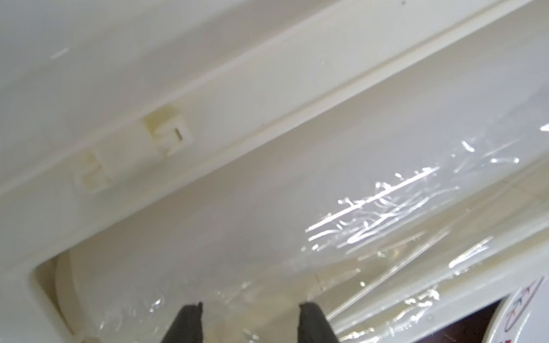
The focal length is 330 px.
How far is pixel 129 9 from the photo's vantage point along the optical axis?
7.2 cm

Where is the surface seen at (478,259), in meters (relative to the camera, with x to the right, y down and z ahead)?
(0.058, 0.023, 0.104)

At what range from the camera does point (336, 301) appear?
0.338 feet

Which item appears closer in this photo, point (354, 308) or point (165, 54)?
point (165, 54)

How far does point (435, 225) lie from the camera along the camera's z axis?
0.339 feet

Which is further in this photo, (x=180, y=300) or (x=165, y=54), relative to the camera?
(x=180, y=300)

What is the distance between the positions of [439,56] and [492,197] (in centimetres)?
4.3

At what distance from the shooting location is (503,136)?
95 mm

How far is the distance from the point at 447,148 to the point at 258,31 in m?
0.059

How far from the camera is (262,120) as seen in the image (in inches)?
3.26

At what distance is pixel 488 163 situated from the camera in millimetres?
98

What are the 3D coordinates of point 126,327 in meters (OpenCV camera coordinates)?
(-0.044, 0.043, 0.101)

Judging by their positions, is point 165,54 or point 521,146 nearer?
point 165,54

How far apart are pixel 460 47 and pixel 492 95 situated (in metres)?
0.015

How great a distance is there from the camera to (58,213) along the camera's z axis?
0.269ft

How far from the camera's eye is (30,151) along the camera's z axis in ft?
0.257

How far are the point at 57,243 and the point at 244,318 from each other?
0.057 metres

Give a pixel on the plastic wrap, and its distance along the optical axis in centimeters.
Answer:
(367, 218), 9.7 centimeters
